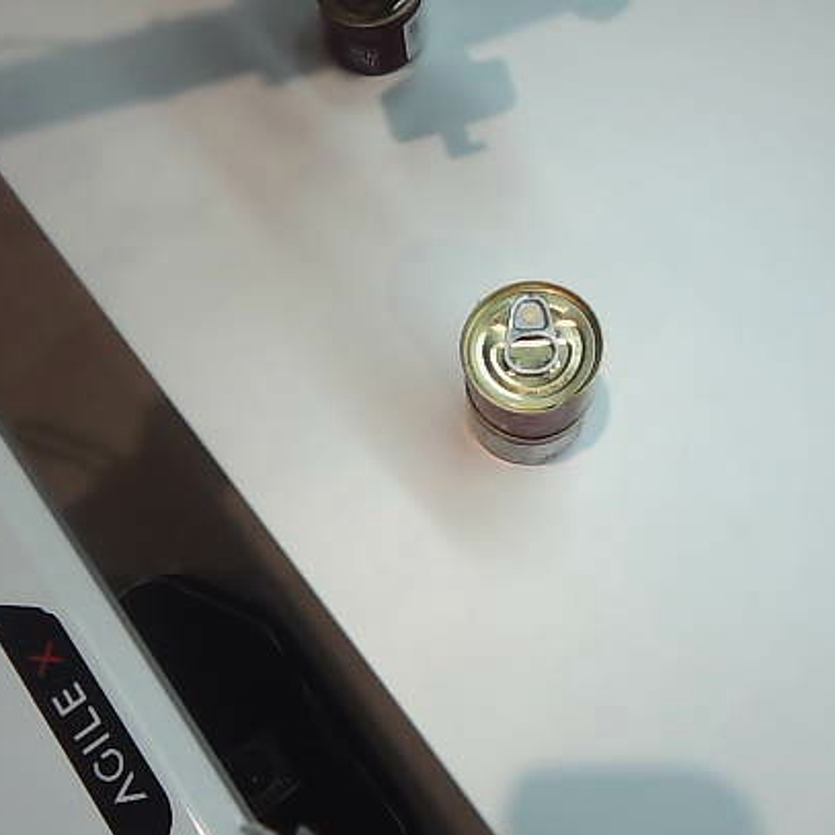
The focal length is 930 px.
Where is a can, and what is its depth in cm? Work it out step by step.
Pixel: (532, 339)
Opposite edges: (464, 372), (598, 372)
Span in pixels = 598 − 464 = 134 px
Physical span ≈ 5.0 cm
Depth = focal length × physical span ÷ span in pixels = 930 × 5.0 ÷ 134 = 34.7 cm
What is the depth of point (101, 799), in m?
0.40
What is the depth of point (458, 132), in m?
0.47
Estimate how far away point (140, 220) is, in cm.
47.3
